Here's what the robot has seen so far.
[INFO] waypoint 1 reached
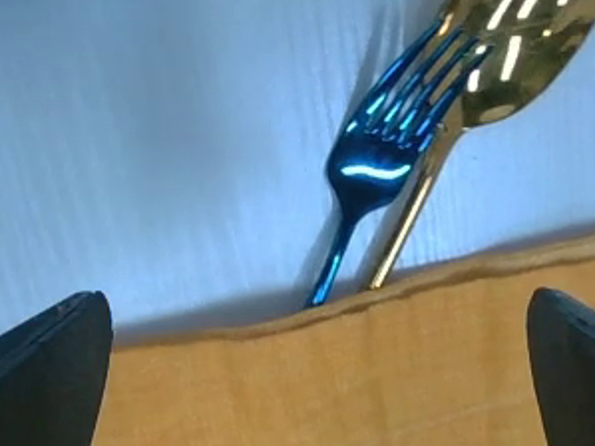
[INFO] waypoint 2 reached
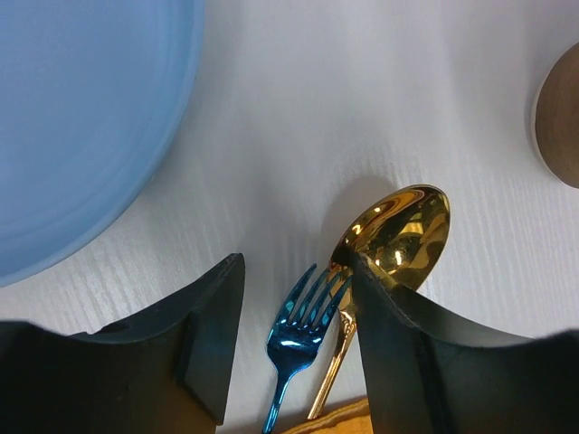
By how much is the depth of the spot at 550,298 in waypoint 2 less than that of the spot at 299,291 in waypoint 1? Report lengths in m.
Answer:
0.057 m
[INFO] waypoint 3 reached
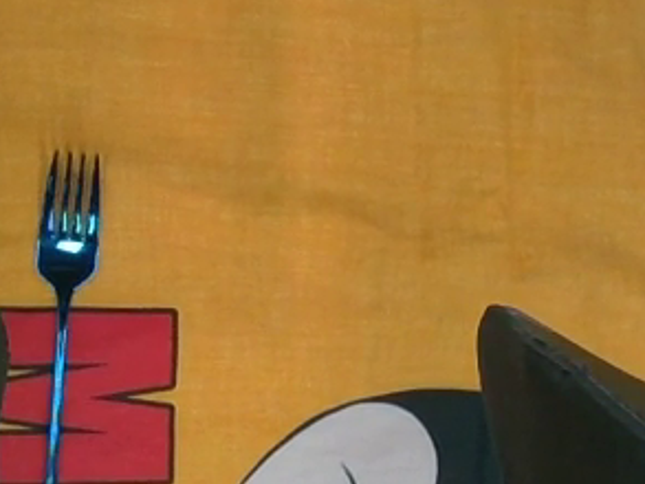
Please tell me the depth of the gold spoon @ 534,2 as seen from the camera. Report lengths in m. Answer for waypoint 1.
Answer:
0.197 m
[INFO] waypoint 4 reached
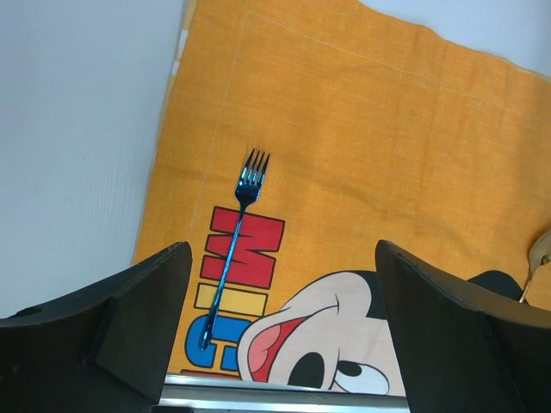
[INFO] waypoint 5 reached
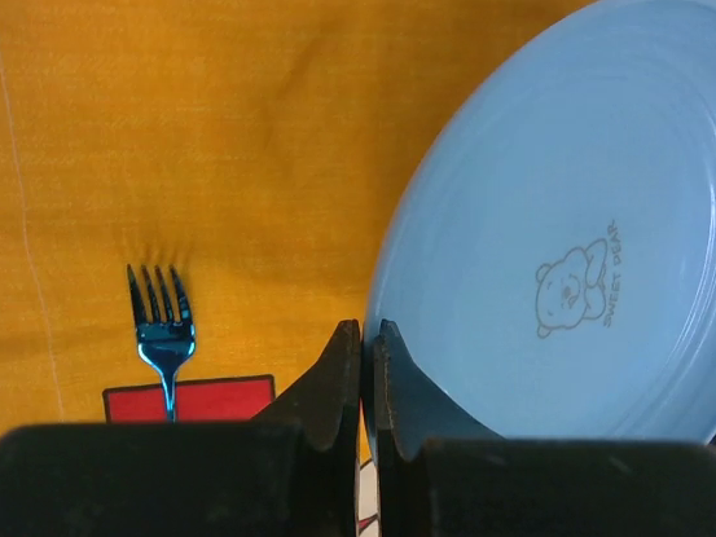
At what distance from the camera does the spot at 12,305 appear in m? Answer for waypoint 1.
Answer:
0.204 m
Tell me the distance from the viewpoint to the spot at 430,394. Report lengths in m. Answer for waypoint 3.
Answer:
0.390 m
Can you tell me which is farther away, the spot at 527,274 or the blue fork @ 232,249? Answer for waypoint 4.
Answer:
the spot at 527,274
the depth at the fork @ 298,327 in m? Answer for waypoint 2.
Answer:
0.149 m
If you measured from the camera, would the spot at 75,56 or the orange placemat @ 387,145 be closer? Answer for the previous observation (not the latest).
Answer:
the spot at 75,56
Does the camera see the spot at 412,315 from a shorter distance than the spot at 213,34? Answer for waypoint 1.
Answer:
no
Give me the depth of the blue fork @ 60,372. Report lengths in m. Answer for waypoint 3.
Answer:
0.339 m
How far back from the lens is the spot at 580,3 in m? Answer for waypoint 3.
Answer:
0.388 m
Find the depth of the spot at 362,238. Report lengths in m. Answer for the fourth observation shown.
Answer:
0.370 m
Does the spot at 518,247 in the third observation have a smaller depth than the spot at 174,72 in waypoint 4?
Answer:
no
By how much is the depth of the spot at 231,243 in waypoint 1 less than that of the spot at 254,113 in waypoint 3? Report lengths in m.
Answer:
0.136 m
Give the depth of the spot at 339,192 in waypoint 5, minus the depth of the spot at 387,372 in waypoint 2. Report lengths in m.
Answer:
0.123 m
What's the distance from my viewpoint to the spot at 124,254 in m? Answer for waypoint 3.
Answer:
0.342 m
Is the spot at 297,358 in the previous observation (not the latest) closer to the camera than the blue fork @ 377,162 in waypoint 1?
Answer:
no
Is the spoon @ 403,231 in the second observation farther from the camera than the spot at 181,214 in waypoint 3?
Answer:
no
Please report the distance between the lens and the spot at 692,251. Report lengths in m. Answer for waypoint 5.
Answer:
0.208 m
